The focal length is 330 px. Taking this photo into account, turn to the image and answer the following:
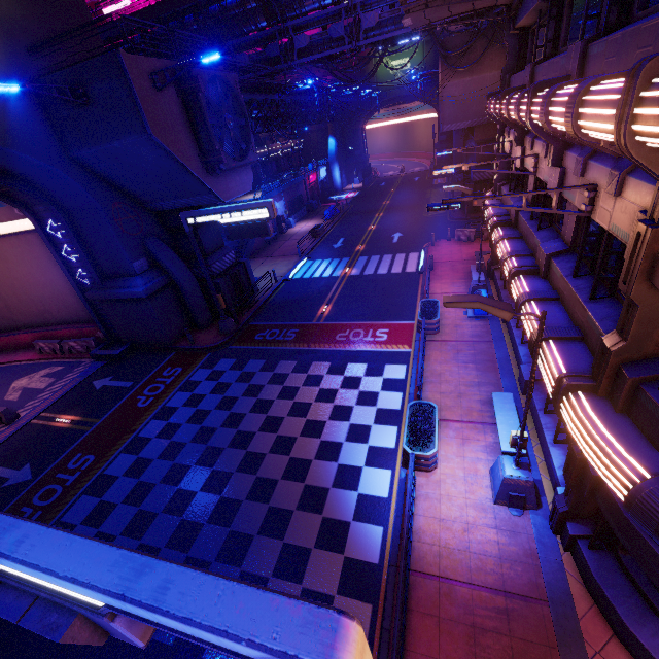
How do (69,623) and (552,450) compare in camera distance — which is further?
(552,450)

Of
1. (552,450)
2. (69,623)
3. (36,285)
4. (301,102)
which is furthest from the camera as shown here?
(301,102)

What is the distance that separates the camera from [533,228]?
37.5ft

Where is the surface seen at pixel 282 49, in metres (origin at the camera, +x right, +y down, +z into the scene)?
(-3.52, -21.01, 24.77)

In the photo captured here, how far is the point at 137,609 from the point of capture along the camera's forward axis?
2127 mm

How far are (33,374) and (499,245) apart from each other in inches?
1074

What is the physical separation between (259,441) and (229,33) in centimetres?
2995

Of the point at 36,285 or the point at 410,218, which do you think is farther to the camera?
the point at 410,218

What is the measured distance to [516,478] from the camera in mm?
8617

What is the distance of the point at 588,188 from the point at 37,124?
20.0 meters

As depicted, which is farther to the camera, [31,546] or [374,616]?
[374,616]

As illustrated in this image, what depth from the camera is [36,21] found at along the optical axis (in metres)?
14.0

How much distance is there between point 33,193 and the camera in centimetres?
1603

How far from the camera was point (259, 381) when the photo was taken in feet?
52.6

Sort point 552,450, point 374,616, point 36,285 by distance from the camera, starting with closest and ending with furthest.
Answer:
point 374,616
point 552,450
point 36,285

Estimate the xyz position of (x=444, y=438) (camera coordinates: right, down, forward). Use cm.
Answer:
(391, 370, 1123)

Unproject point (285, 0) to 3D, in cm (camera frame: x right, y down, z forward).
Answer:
(-304, -2289, 2292)

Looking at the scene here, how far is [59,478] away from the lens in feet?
42.9

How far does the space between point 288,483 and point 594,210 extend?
11.0 m

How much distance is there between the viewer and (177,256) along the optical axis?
1992 cm

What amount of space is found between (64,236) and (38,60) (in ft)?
26.1

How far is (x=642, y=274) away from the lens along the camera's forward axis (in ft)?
15.2

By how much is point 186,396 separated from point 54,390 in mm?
9134
